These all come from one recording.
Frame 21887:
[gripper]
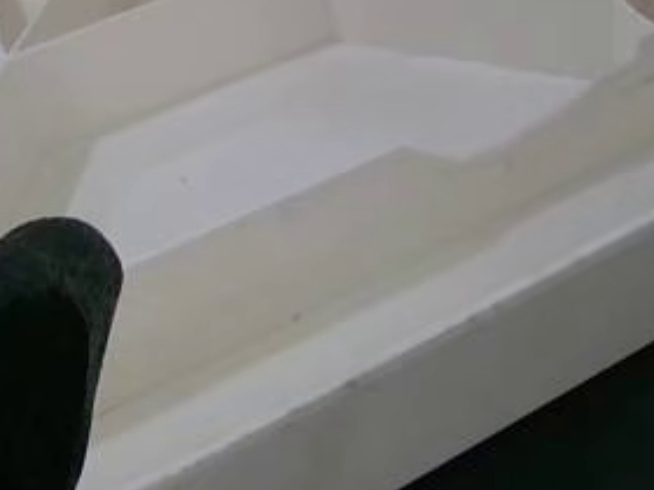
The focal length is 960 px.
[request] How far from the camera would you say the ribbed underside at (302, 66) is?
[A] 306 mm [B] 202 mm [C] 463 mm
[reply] A
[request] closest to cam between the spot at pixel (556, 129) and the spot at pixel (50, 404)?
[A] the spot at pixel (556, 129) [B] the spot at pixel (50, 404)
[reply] B
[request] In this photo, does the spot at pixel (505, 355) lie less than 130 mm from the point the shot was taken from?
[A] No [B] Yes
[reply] A
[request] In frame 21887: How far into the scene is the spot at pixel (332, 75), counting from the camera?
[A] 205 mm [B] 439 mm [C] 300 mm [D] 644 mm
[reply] C
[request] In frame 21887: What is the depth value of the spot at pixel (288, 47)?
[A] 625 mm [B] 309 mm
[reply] B
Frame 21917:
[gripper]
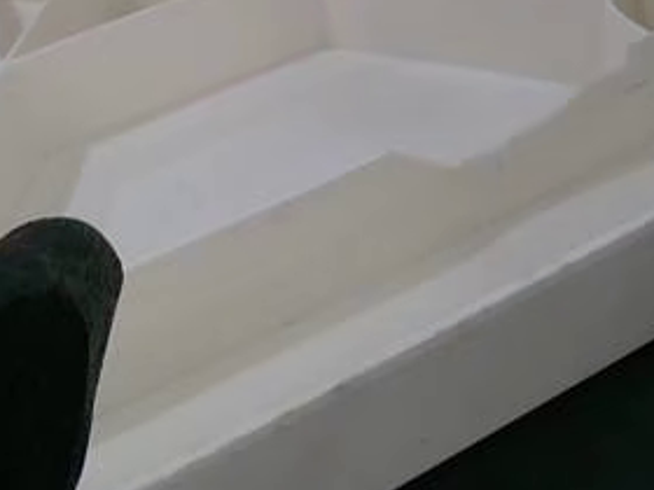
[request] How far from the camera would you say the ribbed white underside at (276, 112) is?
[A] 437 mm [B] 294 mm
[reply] B
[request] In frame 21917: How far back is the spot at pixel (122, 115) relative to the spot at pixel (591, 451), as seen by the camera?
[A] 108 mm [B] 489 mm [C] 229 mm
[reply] A
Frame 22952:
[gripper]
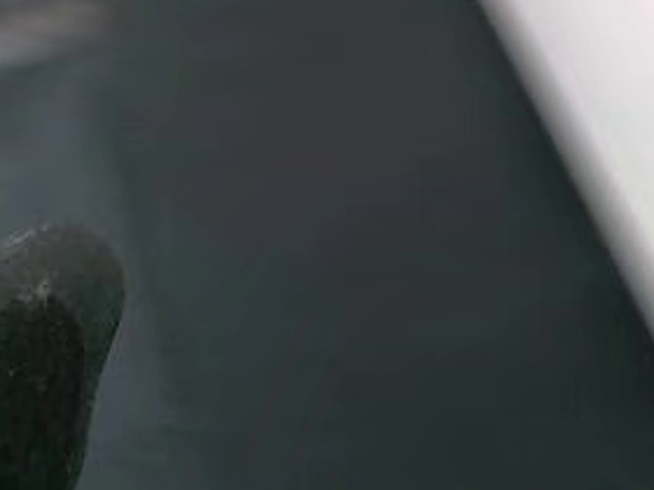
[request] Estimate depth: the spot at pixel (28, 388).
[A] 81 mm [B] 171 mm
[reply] A
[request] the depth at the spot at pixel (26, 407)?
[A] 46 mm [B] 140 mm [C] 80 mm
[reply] C
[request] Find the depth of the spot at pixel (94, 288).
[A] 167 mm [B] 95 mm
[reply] B
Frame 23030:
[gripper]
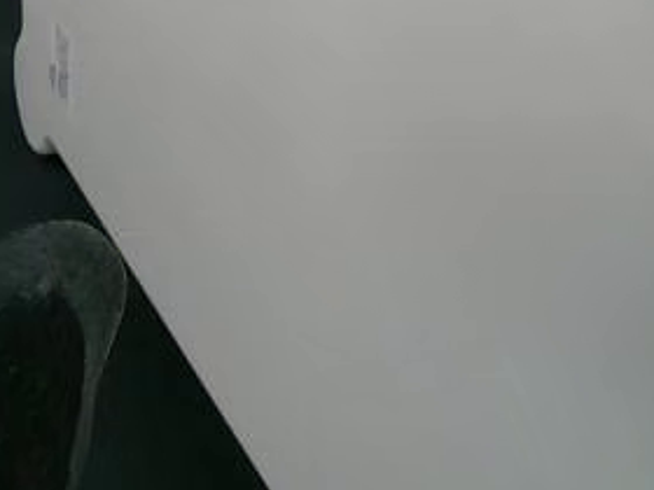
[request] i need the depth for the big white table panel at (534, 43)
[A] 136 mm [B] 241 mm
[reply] A
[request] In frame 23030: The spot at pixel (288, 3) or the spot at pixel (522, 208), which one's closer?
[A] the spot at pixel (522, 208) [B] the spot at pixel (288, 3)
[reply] A
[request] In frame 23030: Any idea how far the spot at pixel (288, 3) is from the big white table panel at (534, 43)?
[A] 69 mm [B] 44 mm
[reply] A
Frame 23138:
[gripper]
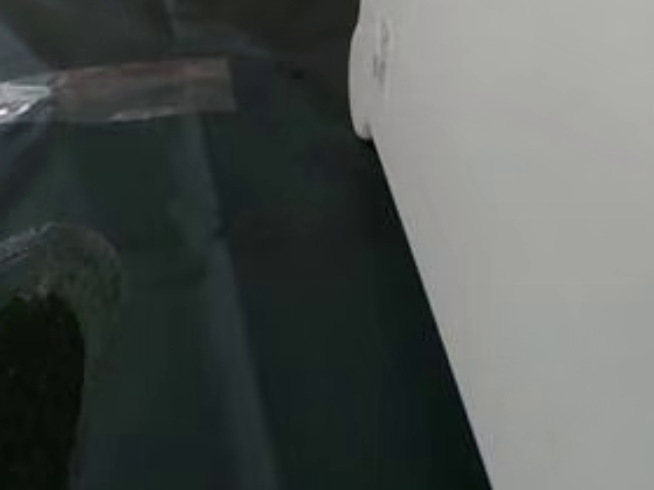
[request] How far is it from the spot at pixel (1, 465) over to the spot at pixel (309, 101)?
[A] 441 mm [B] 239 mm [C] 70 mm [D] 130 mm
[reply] A
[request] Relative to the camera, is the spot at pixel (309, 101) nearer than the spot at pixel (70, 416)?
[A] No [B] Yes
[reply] A
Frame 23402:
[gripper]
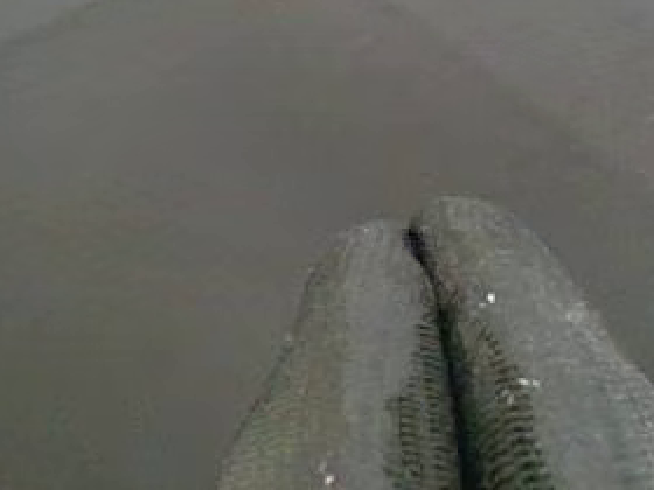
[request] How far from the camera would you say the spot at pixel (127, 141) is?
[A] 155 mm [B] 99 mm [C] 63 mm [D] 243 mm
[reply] D
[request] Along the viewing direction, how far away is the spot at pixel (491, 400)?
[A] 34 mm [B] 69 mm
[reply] B
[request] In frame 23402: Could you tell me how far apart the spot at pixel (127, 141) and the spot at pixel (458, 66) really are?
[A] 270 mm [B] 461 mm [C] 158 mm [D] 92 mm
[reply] D
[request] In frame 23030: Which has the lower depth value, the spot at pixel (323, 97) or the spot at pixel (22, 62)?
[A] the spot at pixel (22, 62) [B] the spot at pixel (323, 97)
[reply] B
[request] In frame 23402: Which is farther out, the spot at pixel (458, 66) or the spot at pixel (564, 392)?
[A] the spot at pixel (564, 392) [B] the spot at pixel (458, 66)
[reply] B
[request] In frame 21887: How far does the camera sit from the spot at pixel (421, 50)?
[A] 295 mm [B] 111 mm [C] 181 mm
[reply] A
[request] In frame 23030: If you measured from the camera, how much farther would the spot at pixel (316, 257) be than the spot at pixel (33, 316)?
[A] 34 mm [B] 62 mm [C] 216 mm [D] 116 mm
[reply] D
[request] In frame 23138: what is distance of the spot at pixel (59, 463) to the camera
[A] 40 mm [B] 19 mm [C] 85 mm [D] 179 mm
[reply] C
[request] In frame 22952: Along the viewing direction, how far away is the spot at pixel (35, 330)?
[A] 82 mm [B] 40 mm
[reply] A
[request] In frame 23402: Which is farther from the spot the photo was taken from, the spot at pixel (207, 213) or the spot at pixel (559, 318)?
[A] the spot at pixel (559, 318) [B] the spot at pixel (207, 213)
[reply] B
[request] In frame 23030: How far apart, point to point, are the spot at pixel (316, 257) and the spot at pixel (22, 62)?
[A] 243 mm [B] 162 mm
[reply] A
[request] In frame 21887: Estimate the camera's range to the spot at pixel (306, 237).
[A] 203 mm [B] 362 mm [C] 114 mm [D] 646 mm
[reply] A
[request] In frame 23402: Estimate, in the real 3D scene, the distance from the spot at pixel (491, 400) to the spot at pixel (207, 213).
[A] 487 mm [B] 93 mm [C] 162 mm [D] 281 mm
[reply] C
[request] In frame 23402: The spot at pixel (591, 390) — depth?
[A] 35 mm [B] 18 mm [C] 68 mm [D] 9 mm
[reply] C
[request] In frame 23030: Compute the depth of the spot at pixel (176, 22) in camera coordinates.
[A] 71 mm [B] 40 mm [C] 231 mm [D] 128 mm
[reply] C
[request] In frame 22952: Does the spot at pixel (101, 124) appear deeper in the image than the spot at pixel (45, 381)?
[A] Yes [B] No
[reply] A
